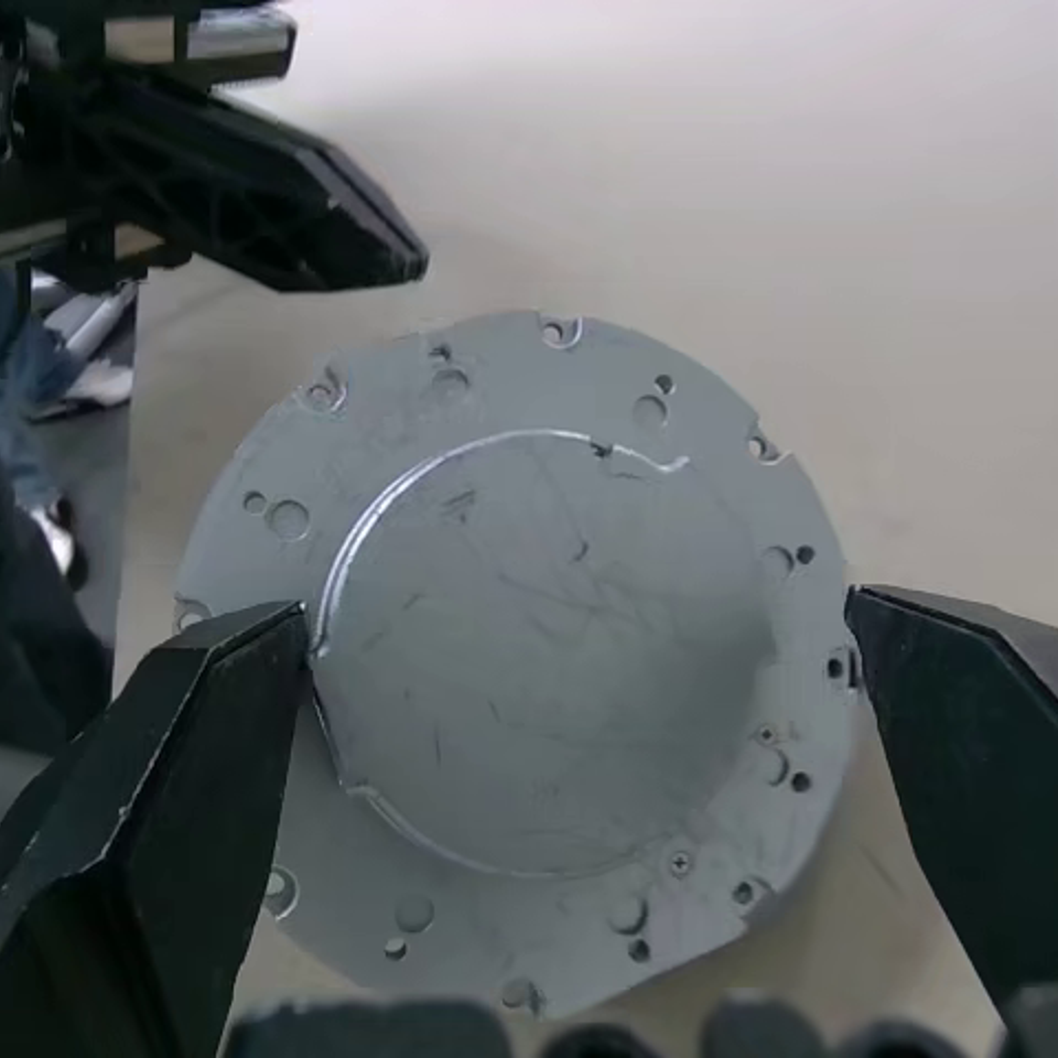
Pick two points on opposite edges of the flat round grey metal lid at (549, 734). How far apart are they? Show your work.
Physical size ≈ 8.5 cm
Edges: (434, 329), (623, 993)
Size in the image = sqrt((623 - 434)^2 + (993 - 329)^2) = 690 px
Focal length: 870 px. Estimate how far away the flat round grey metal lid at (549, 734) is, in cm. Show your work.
Distance = focal length * physical size / size in the image = 870 * 8.5 / 690 = 10.7 cm
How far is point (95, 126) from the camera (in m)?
0.165
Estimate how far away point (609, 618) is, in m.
0.105
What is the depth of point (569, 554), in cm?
10.5
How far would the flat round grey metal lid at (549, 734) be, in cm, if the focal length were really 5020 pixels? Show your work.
Distance = focal length * physical size / size in the image = 5020 * 8.5 / 690 = 61.8 cm
